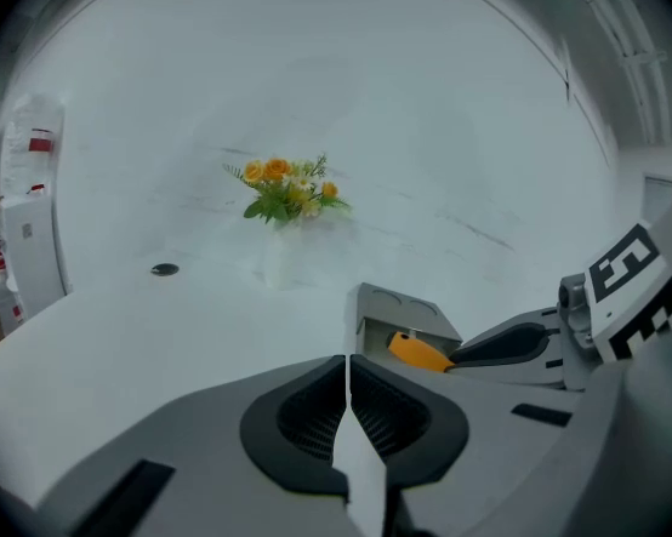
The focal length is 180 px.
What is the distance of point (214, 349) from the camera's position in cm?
23.1

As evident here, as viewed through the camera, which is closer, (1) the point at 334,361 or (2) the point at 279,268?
(1) the point at 334,361

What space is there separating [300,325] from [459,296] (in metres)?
0.56

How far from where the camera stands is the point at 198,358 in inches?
8.17

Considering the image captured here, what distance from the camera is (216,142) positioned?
0.37 meters

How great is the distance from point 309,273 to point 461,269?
1.614 ft

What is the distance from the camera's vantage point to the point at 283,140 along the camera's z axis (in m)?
0.39

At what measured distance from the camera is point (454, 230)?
0.49m

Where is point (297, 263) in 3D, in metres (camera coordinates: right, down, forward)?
(-0.103, -0.013, 0.492)

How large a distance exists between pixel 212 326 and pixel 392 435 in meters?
0.31

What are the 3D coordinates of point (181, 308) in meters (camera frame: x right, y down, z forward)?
(-0.281, 0.071, 0.278)

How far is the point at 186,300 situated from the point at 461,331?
88.6cm

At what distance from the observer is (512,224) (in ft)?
1.63

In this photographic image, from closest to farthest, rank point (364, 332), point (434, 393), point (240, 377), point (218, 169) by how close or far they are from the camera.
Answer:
1. point (434, 393)
2. point (240, 377)
3. point (364, 332)
4. point (218, 169)

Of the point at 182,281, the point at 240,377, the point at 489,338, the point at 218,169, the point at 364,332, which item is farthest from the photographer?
the point at 218,169

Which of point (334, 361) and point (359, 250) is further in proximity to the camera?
point (359, 250)

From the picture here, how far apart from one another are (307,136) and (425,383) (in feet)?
1.65

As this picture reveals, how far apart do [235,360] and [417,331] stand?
0.33 metres

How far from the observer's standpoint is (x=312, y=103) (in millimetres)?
359

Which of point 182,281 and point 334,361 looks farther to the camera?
point 182,281

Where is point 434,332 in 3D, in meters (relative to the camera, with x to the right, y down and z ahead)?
(0.210, 0.139, 0.348)

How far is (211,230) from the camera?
0.45 metres

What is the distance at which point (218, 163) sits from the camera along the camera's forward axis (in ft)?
1.28
